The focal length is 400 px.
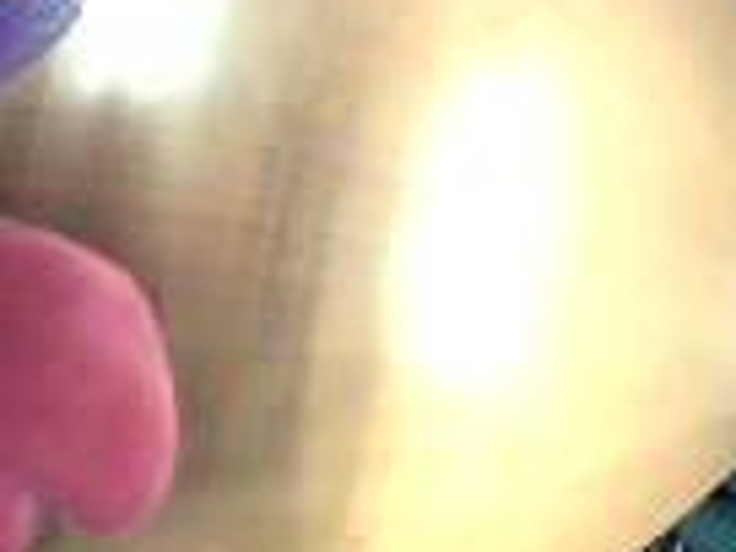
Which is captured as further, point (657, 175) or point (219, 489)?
point (657, 175)

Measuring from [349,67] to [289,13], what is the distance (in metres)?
0.026

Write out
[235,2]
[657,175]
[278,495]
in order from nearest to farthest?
[235,2] < [278,495] < [657,175]

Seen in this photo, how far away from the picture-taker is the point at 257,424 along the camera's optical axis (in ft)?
0.415

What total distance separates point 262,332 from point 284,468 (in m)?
0.051

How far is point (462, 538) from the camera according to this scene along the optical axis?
0.179m

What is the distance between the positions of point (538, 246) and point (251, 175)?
0.126 meters

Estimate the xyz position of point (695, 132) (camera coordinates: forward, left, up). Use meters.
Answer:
(0.242, -0.246, 0.116)

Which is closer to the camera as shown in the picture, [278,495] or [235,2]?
[235,2]

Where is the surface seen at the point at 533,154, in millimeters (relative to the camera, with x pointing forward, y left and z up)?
(166, -72, 55)

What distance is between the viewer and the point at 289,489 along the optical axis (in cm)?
13.4

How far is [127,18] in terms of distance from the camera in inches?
3.74

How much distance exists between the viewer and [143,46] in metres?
0.099

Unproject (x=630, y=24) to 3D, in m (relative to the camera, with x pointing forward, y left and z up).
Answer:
(0.192, -0.154, 0.157)

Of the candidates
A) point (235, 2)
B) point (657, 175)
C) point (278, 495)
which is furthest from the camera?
point (657, 175)

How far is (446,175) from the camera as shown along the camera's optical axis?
147 millimetres

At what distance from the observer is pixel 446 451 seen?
0.540 ft

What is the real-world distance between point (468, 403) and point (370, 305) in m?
0.067

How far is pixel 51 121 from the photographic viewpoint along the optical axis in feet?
0.297

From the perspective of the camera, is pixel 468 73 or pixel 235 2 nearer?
pixel 235 2

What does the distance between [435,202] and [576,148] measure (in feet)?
0.295

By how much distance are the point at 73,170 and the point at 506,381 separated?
183mm

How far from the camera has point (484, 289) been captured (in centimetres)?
16.2
